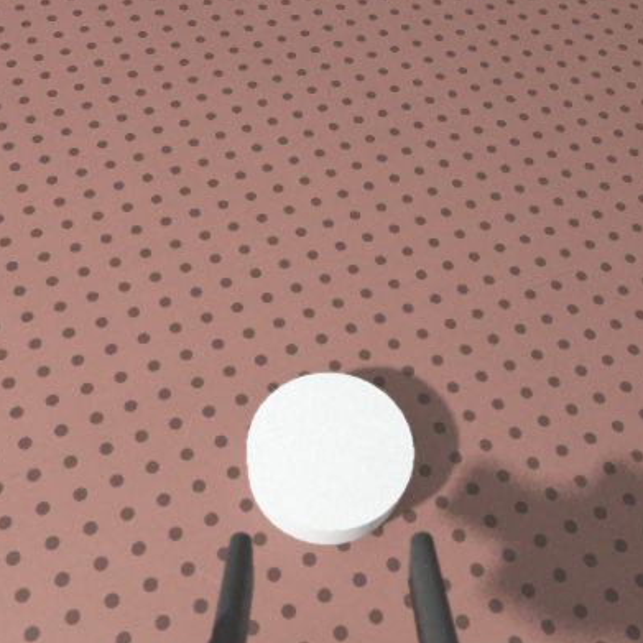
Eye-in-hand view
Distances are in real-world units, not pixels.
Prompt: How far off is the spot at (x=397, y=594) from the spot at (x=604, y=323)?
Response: 13.3 cm

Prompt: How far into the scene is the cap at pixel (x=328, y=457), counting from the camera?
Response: 21.8 cm

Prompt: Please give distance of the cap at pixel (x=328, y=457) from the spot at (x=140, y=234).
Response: 12.3 cm

